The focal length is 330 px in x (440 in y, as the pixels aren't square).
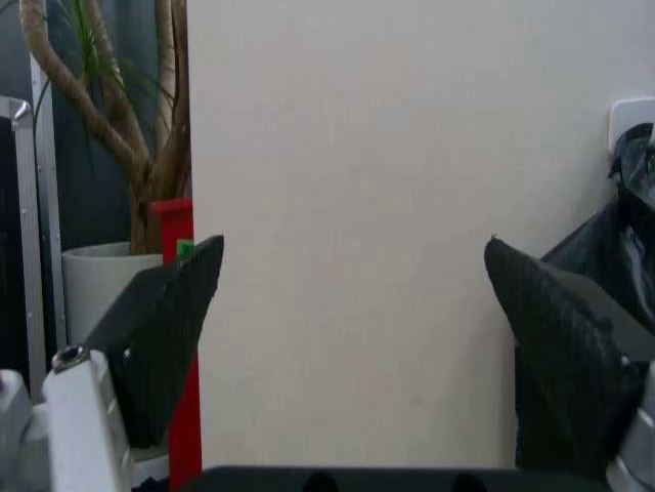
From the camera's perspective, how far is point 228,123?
503 millimetres

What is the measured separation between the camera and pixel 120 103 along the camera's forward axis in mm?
908

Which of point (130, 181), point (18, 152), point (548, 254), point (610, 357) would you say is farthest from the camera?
point (130, 181)

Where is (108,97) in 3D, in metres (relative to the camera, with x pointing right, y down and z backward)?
(-0.597, -0.306, -0.901)

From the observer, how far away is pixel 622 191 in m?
0.38

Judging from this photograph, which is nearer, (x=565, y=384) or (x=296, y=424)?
(x=565, y=384)

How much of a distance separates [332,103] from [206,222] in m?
0.23

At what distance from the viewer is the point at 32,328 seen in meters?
0.67

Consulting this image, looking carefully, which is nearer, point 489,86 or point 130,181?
point 489,86

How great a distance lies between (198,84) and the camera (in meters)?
0.51

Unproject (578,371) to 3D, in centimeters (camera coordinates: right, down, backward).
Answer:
(6.0, 2.2, -7.8)

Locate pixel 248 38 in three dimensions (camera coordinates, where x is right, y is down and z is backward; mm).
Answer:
(-117, -233, -494)

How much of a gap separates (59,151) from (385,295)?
973mm

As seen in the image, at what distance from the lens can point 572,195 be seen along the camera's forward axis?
1.360 feet

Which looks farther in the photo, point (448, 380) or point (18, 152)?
point (18, 152)

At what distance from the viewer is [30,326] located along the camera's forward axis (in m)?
0.66

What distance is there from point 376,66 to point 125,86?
2.625ft

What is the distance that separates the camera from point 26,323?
2.147 feet

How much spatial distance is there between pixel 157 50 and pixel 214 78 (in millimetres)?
571

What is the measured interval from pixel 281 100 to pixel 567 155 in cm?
38.1

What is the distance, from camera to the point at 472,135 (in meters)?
0.44

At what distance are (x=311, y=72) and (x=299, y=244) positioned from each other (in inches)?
7.32

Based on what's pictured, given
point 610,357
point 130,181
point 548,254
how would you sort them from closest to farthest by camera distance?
1. point 610,357
2. point 548,254
3. point 130,181
